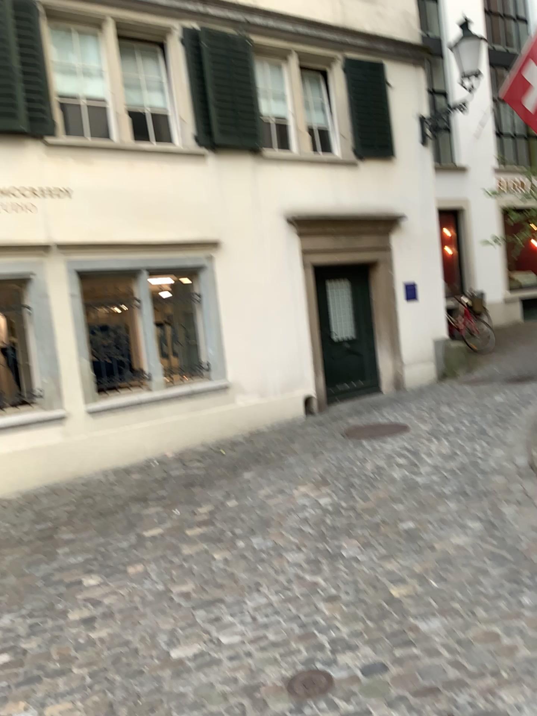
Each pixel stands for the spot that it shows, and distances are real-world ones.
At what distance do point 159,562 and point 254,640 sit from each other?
122 centimetres

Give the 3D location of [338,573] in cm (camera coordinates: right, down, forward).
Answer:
(37, 118, 325)

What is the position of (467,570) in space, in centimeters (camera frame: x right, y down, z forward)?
(103, 112, 312)

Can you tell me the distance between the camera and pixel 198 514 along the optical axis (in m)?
4.53

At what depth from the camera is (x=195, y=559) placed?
3.70 meters

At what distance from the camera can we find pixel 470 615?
271 cm

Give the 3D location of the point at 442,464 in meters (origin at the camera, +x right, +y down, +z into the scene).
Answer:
(1.43, 0.90, 4.95)

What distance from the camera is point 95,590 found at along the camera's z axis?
344 cm

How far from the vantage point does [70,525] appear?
183 inches

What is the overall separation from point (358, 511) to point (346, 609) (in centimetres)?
132

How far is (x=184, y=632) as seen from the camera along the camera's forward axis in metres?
2.84

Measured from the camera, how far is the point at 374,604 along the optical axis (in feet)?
9.43

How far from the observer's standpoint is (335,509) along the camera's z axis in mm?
4266

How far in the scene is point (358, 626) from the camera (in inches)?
106
